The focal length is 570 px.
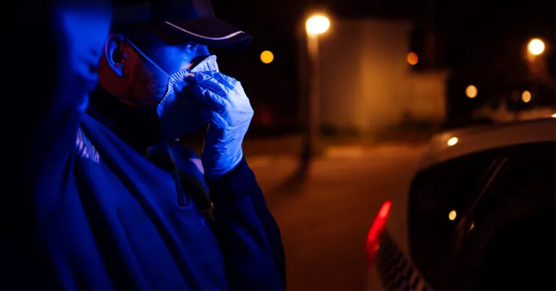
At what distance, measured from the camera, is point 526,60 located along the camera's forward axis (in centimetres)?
1477

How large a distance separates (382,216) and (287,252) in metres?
3.13

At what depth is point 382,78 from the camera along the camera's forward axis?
65.0 feet

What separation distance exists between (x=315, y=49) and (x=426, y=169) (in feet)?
29.9

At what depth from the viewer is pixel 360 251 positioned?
20.1 feet

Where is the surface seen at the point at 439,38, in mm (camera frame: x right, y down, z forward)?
(7734, -5139, 27469)

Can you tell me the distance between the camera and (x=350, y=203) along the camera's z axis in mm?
8641

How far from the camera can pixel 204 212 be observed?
1.56 metres

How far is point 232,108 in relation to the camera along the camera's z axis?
1.38 meters

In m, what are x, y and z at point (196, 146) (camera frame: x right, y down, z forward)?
(-0.23, 0.00, 1.60)

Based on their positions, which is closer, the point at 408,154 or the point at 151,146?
the point at 151,146

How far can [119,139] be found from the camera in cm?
141

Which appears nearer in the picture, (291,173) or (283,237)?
(283,237)

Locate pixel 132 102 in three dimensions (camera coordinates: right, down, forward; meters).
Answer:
(-0.35, -0.10, 1.37)

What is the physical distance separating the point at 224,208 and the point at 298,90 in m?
8.49

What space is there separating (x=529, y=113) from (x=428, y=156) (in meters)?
8.02

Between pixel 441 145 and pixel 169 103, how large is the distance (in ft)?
5.57

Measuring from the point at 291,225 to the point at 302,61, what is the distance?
216 cm

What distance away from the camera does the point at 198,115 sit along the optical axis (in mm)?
1387

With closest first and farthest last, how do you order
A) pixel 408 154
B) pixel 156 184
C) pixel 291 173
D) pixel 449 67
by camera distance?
1. pixel 156 184
2. pixel 291 173
3. pixel 408 154
4. pixel 449 67

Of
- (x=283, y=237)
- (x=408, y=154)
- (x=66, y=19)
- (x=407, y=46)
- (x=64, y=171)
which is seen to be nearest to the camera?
(x=66, y=19)

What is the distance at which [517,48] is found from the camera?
27344 mm

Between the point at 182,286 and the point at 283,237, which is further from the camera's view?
the point at 283,237
